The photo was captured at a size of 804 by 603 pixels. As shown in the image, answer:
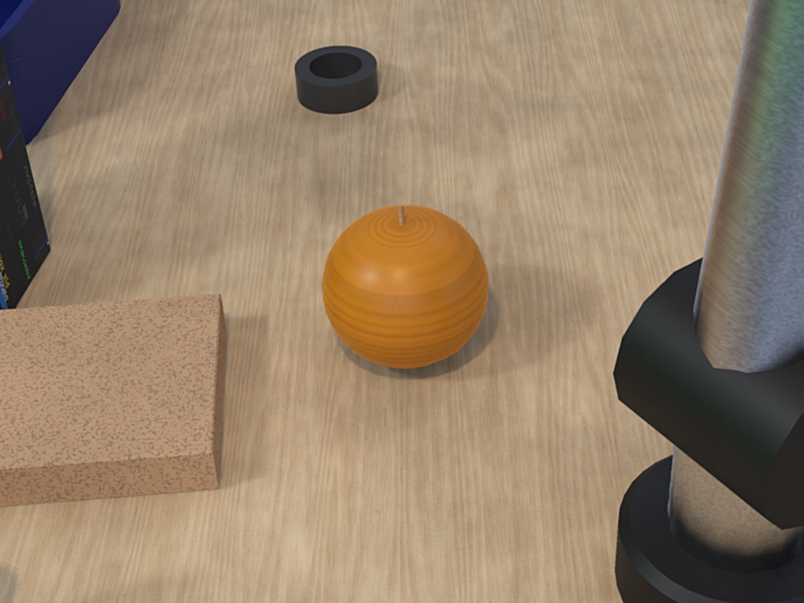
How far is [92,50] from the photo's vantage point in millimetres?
931

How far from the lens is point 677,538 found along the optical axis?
537mm

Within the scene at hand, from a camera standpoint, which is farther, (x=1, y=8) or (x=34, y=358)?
(x=1, y=8)

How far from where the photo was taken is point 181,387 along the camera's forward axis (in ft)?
2.08

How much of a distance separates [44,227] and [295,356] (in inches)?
6.43

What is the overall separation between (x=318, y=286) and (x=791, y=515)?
0.31 m

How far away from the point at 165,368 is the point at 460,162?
240 mm

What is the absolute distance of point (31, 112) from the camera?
0.84m

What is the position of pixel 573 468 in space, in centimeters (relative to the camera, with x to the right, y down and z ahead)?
(7.3, 7.2, 61.8)

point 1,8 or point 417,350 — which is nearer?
point 417,350

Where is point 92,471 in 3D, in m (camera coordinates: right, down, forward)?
(-0.130, 0.072, 0.605)

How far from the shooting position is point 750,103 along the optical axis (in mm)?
428

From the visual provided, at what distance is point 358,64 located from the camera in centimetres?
87.5

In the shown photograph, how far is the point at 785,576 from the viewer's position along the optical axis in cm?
52.2

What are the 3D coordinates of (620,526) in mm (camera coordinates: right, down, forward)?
(83, 86, 549)

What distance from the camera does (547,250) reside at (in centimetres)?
74.1

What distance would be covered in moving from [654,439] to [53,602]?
26.2 centimetres

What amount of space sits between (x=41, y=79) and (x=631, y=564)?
19.40 inches

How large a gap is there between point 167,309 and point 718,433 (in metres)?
0.30

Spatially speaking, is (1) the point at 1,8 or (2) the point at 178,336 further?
(1) the point at 1,8

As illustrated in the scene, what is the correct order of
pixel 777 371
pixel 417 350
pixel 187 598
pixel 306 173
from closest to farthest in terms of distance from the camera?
pixel 777 371, pixel 187 598, pixel 417 350, pixel 306 173

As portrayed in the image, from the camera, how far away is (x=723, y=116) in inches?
32.90

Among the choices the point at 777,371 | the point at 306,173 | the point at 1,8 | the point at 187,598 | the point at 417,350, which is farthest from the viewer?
the point at 1,8
